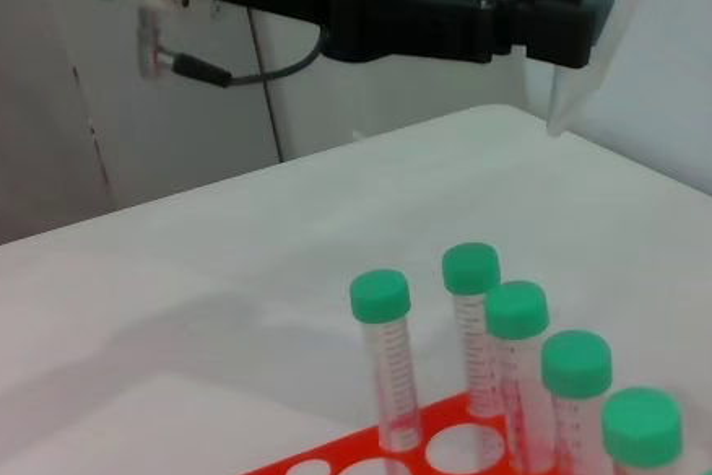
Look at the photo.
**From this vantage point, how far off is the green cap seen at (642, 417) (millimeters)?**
267

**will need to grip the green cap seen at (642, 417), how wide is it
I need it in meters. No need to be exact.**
0.02

